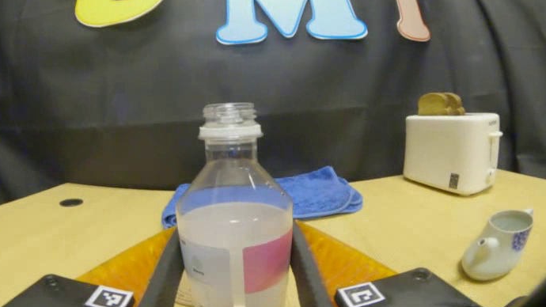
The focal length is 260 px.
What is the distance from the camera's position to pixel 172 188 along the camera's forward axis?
1.858 ft

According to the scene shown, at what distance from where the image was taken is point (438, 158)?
45.1cm

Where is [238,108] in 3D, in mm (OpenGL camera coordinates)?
(-16, 24, -118)

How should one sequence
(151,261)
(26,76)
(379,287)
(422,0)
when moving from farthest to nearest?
(422,0)
(26,76)
(151,261)
(379,287)

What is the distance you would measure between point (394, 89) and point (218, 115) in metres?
0.595

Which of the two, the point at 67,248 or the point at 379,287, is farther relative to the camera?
the point at 67,248

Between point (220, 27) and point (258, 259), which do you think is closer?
point (258, 259)

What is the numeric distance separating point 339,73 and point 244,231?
53.8 cm

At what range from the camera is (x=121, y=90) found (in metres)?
0.497

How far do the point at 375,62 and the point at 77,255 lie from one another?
737mm

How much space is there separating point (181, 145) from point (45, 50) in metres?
0.533

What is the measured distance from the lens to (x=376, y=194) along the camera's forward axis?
0.513 m

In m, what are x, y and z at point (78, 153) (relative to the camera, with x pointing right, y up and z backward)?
(-0.497, -0.019, -0.517)

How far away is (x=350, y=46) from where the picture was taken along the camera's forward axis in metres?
0.543

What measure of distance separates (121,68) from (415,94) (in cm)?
75.8

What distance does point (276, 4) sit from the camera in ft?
1.655

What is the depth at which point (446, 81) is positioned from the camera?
1.979 feet

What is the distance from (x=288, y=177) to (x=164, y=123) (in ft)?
1.030

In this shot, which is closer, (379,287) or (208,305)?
(379,287)

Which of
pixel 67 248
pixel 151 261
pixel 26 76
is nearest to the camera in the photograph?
pixel 151 261

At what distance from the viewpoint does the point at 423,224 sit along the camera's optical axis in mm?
341

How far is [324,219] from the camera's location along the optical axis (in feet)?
1.376

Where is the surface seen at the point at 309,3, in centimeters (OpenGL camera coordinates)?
(10.5, 40.6, -51.3)
